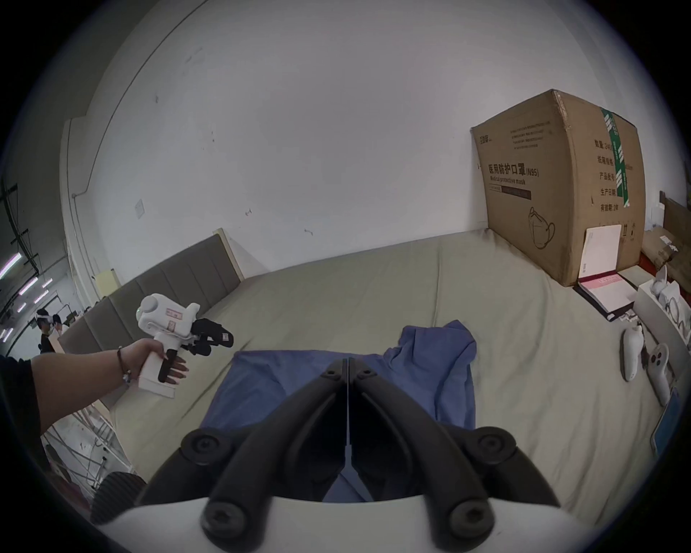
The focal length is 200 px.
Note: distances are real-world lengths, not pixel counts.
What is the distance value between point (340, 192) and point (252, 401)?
2.981ft

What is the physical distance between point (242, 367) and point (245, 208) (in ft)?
3.09

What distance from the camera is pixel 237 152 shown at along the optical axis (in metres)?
0.92

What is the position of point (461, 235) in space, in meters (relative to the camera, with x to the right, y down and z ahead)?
(0.535, -0.190, 0.830)

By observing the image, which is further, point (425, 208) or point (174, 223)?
point (174, 223)

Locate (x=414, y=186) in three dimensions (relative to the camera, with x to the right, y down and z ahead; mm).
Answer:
(322, -419, 855)

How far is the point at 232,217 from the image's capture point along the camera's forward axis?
111.3cm

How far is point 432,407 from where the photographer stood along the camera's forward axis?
0.804 feet

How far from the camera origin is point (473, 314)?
39.2 centimetres

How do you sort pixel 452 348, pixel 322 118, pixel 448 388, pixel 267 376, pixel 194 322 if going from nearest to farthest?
1. pixel 448 388
2. pixel 452 348
3. pixel 194 322
4. pixel 267 376
5. pixel 322 118

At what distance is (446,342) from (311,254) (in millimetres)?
906

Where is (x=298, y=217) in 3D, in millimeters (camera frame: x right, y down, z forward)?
(-247, -314, 1039)

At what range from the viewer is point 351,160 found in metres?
0.86

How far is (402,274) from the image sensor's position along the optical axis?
66.7 cm

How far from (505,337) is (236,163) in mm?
1371

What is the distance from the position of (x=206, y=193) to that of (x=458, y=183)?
147.3 centimetres

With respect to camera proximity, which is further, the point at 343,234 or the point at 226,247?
the point at 226,247

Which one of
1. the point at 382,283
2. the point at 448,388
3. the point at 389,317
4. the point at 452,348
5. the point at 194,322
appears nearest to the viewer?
the point at 448,388

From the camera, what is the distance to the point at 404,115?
27.88 inches

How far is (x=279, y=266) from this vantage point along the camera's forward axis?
3.940 feet

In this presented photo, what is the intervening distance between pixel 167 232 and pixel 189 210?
43.1 centimetres

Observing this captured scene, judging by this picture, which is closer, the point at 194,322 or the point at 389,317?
the point at 194,322

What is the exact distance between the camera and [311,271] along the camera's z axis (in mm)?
960
